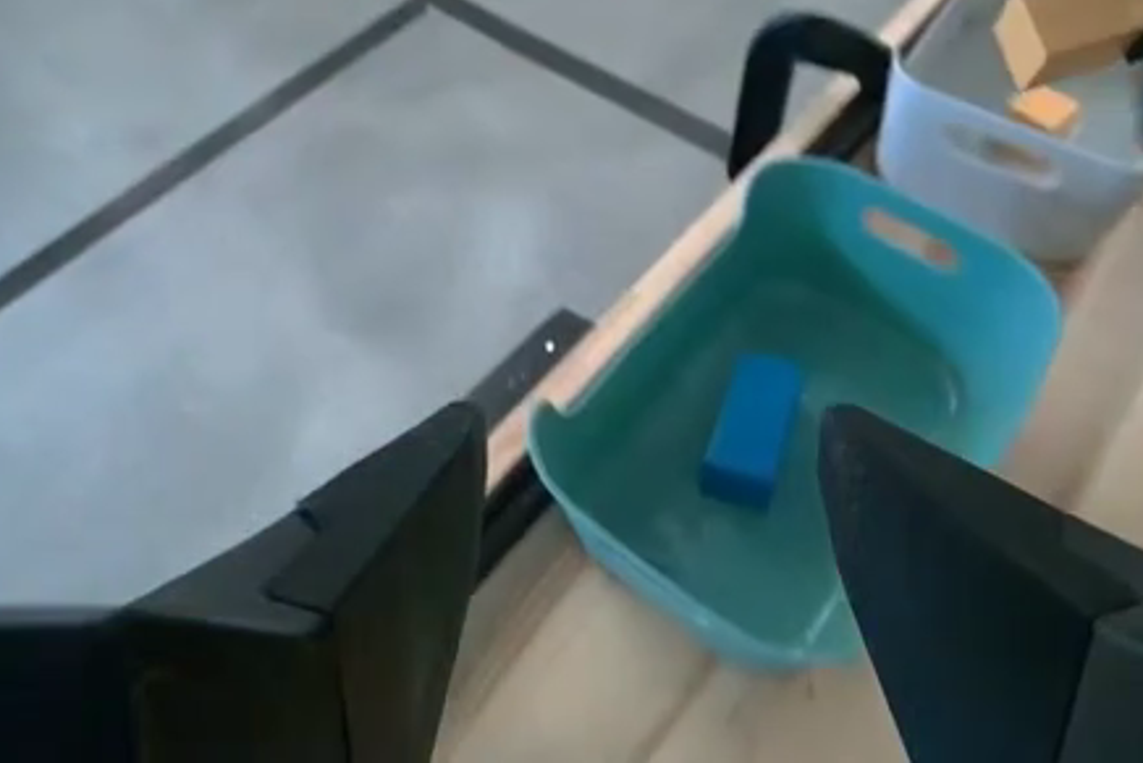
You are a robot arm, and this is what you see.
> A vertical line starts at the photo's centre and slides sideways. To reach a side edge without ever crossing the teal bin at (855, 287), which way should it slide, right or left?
Left
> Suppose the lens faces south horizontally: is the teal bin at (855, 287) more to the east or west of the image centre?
West
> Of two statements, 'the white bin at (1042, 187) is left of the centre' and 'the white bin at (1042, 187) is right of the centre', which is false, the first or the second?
The first
